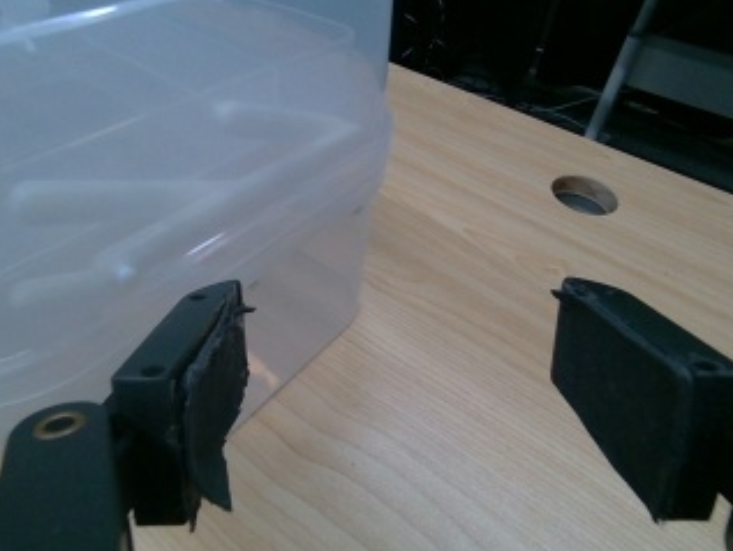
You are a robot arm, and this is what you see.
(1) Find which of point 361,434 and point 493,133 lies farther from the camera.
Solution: point 493,133
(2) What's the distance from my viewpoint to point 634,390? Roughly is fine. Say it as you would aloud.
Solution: eight centimetres
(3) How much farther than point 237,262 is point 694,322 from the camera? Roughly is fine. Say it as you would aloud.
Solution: thirteen centimetres
